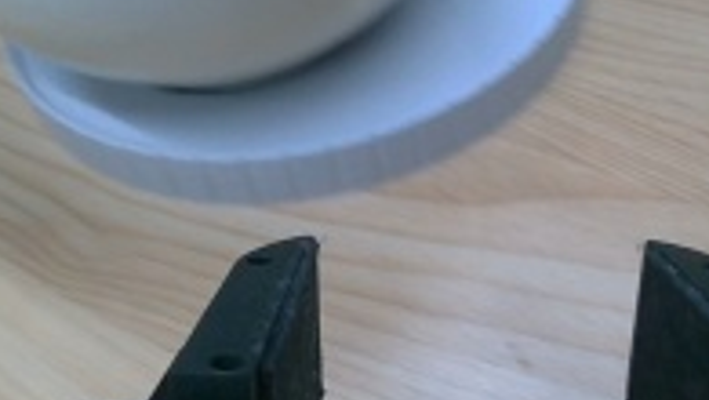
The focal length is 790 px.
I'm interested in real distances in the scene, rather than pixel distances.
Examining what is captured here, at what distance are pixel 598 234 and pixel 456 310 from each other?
37 millimetres

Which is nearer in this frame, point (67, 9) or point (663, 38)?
point (67, 9)

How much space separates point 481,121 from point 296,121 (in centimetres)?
4.5

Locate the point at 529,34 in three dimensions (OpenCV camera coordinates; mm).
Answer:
(44, -41, 199)

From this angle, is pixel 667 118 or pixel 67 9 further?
pixel 667 118

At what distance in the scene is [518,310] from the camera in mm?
164

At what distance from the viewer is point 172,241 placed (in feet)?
0.63

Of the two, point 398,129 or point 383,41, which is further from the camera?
point 383,41

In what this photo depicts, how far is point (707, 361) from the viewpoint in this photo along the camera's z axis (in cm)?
8.1

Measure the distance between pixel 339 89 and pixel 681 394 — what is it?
0.13m

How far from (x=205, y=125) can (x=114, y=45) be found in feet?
0.12

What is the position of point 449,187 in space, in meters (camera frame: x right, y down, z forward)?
(0.023, -0.003, 0.189)

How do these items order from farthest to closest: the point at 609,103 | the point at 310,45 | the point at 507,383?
the point at 609,103 > the point at 310,45 > the point at 507,383

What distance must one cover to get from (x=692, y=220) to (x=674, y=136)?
1.03 inches

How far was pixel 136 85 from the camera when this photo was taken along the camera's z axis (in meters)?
0.21

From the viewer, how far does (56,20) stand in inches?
6.31

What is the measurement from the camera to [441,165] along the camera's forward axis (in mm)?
194

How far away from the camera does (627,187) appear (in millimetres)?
180

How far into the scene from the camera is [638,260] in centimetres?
16.7

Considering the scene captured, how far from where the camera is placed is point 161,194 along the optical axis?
202 mm

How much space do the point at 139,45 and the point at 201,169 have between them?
0.04 meters

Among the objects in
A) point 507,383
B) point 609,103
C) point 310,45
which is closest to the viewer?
point 507,383

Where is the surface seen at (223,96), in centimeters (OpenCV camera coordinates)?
(-3.2, -2.5, 20.1)
